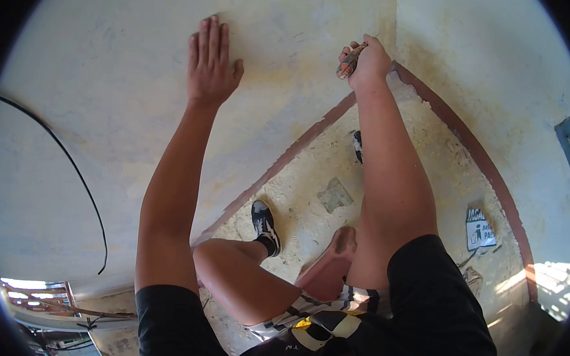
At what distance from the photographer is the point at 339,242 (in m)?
0.600

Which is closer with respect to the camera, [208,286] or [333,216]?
[208,286]

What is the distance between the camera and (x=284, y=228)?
82.9 cm

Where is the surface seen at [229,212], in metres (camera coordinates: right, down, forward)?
(-0.249, 0.154, 0.869)

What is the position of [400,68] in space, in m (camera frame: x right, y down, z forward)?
(0.465, -0.450, 0.622)

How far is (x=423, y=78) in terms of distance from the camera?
544mm

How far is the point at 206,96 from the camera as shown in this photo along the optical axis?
295 millimetres

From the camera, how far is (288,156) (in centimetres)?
78.6

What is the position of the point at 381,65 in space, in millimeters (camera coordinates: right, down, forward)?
(137, -163, 230)

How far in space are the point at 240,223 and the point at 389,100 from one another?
0.828m

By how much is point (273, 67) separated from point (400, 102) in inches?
22.79

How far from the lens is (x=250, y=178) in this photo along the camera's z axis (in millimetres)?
747

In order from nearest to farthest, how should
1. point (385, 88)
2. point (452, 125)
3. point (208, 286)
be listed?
point (385, 88)
point (208, 286)
point (452, 125)

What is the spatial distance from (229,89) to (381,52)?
0.852ft

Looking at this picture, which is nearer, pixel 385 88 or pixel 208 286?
pixel 385 88

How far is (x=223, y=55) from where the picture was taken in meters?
0.273

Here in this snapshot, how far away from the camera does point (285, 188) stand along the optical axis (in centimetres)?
84.8

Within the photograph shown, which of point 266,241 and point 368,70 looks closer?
point 368,70

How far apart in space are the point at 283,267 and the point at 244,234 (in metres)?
0.239

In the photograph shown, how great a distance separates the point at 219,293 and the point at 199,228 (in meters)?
0.467

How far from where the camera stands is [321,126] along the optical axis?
759mm

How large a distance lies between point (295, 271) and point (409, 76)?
945mm

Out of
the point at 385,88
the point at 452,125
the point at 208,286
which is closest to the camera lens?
the point at 385,88
